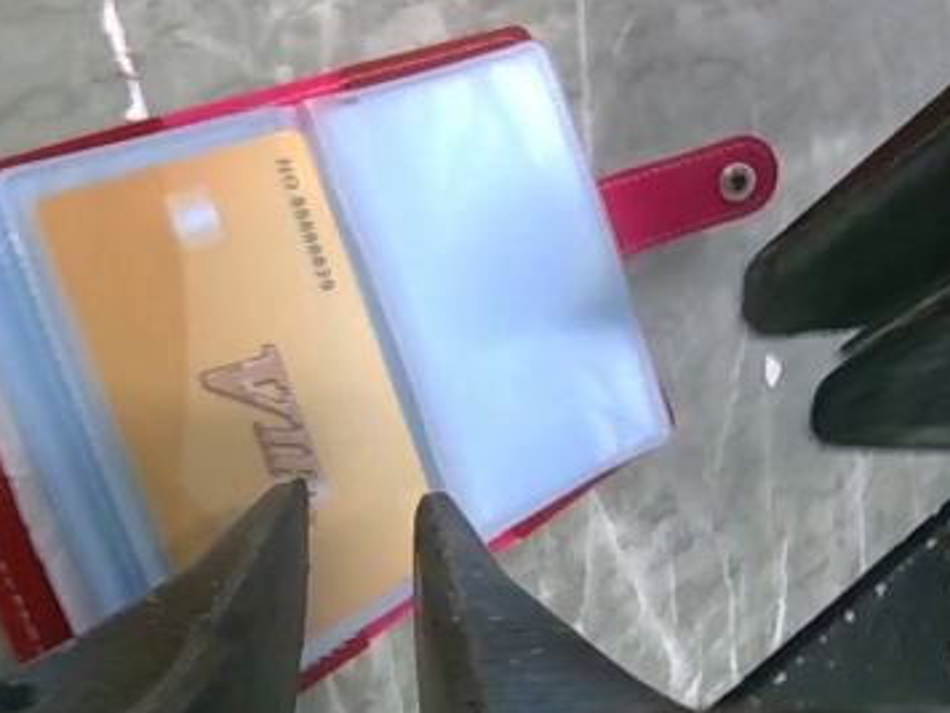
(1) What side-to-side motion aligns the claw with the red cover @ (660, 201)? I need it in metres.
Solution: 0.068 m right
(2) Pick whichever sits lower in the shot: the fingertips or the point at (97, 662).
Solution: the point at (97, 662)
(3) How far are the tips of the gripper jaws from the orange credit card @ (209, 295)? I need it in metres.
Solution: 0.050 m
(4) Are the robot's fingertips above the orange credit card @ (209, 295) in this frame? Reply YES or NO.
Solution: NO
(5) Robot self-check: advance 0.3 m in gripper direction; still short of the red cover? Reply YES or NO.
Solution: NO
